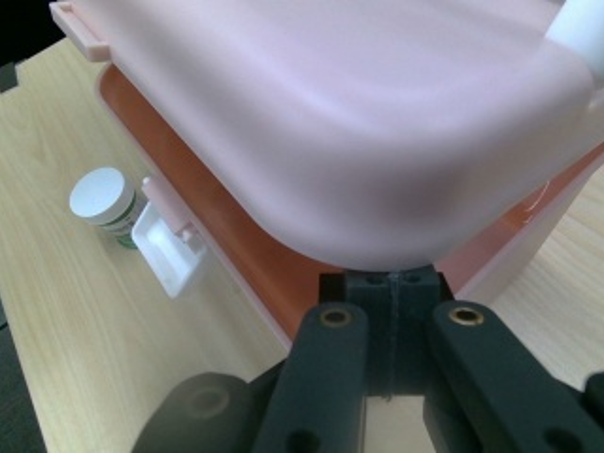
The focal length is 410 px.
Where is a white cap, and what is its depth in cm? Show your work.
Pixel: (102, 195)
Edges: (81, 216), (121, 176)
Span in pixels = √((121 − 81)² + (216 − 176)²) = 57 px
True span ≈ 3.7 cm
Distance from the camera = focal length × true span ÷ span in pixels = 410 × 3.7 ÷ 57 = 26.6 cm
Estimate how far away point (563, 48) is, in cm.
8.7
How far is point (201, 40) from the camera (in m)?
0.090
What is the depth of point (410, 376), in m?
0.082
